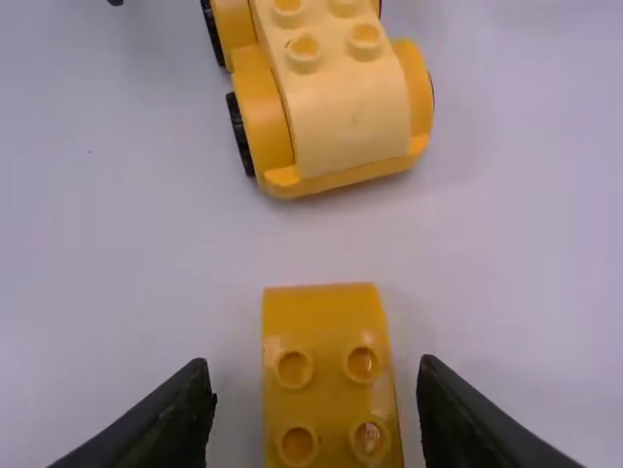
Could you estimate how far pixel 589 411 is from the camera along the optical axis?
10.8 centimetres

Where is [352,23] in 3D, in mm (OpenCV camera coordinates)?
(11, -58, 103)

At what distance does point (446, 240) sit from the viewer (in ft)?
0.409

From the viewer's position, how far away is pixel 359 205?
12.8 centimetres

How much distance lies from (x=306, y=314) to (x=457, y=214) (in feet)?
0.222

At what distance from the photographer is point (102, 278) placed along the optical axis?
118 mm

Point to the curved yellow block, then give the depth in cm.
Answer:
(328, 321), 8.9 cm

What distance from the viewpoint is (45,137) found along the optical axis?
0.443ft

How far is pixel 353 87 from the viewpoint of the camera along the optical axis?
3.86 inches

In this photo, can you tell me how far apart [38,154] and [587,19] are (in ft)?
0.731

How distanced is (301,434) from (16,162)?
13.2cm

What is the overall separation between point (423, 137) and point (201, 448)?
3.97 inches

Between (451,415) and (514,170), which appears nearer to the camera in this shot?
(451,415)

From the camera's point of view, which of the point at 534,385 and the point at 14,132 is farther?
the point at 14,132

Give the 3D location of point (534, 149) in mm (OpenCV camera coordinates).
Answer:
(80, -32, 137)

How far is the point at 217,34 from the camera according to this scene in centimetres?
12.7

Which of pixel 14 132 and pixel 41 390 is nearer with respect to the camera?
pixel 41 390

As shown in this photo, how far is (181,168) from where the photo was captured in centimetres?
13.2

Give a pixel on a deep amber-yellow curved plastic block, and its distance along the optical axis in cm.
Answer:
(328, 389), 8.2 cm
